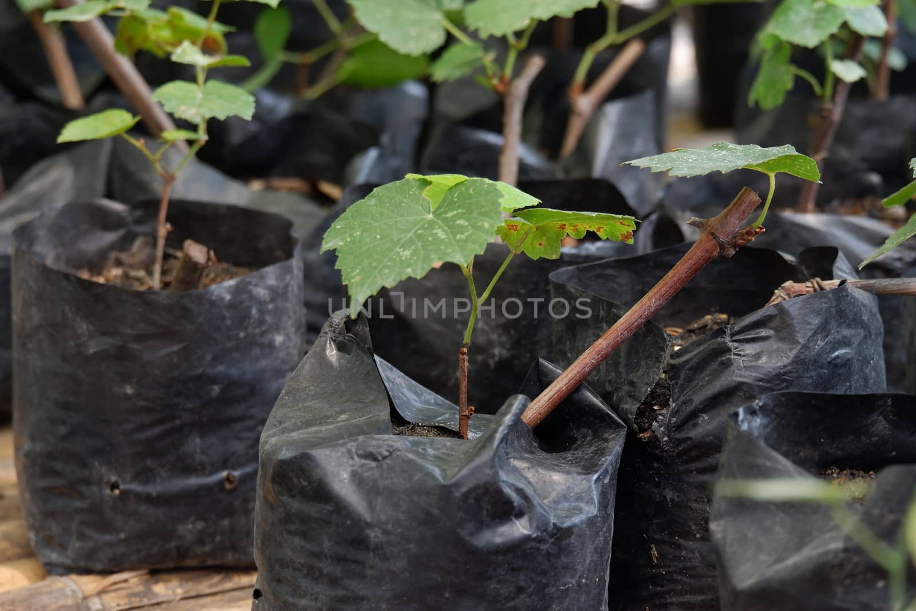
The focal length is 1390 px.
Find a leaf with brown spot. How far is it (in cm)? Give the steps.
Pixel: (558, 226)
Edge pixels: (499, 233), (635, 224)
Apparent size = √((635 - 499)² + (233 - 224)²) = 136 px
Physical size ≈ 4.8 cm
Depth = focal length · physical size / apparent size = 1390 · 4.8 / 136 = 49.1 cm
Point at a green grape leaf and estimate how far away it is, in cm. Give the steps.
Pixel: (732, 160)
Edge pixels: (626, 162), (816, 164)
Apparent size = √((816 - 626)² + (164 - 162)²) = 190 px
Physical size ≈ 6.3 cm
Depth = focal length · physical size / apparent size = 1390 · 6.3 / 190 = 46.1 cm
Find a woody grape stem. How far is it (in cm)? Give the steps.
Pixel: (657, 297)
Edge pixels: (525, 421), (759, 198)
Apparent size = √((759 - 525)² + (421 - 198)²) = 323 px
Physical size ≈ 11.4 cm
Depth = focal length · physical size / apparent size = 1390 · 11.4 / 323 = 49.1 cm
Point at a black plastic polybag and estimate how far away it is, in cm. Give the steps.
Pixel: (146, 386)
Edge pixels: (114, 571), (177, 202)
Apparent size = √((177 - 114)² + (571 - 202)²) = 374 px
Physical size ≈ 16.8 cm
Depth = focal length · physical size / apparent size = 1390 · 16.8 / 374 = 62.4 cm
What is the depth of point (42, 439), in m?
0.63
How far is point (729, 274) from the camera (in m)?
0.62
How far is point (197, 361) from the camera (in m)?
0.61
